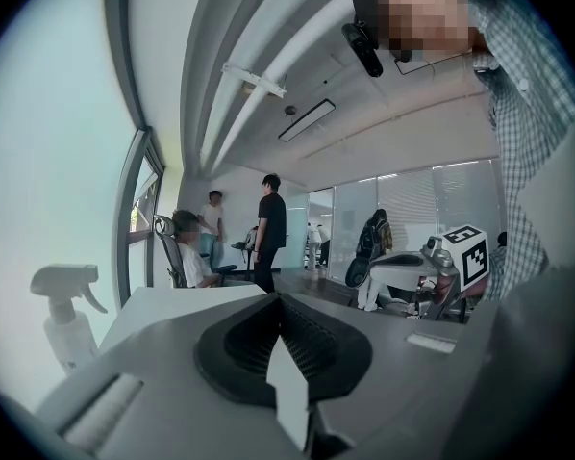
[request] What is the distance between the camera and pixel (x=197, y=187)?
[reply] 8.4ft
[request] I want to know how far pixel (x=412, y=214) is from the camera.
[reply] 7.1ft
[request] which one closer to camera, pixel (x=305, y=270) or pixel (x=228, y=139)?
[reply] pixel (x=228, y=139)
